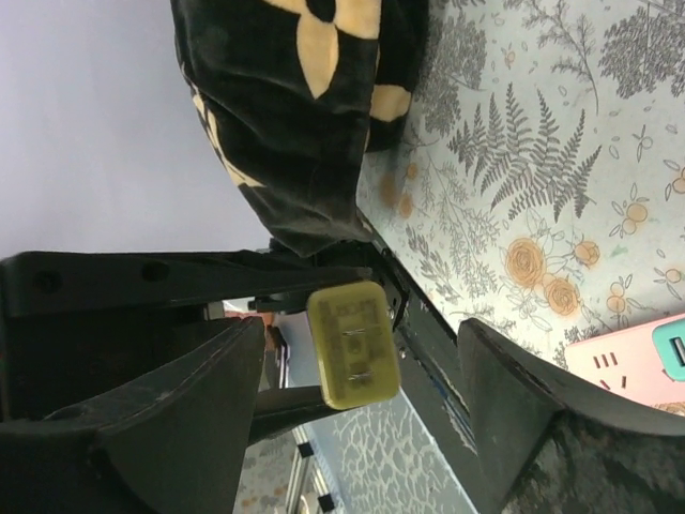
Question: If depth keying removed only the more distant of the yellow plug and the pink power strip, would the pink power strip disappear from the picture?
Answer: Yes.

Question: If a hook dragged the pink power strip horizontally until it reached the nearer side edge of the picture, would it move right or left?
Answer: Right.

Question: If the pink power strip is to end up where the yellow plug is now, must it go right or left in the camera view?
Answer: Left.

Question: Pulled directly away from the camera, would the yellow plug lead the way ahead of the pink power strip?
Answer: No.

